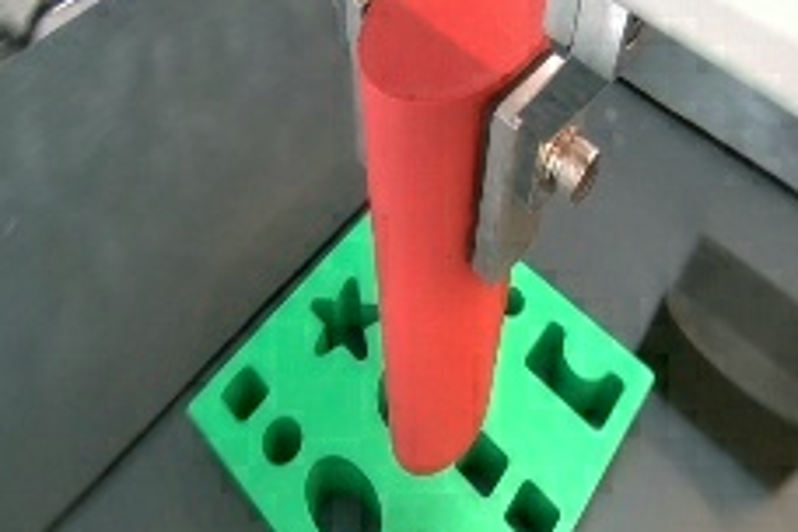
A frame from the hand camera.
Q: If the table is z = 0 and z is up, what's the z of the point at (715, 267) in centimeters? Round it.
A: 2
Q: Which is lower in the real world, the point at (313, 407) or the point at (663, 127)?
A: point at (663, 127)
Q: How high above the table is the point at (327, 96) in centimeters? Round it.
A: 7
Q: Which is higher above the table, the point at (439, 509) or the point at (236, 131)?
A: point at (236, 131)
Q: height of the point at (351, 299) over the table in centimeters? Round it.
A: 3
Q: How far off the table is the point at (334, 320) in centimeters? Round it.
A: 3
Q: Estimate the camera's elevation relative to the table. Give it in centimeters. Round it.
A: 38
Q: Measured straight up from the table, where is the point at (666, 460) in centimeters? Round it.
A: 0
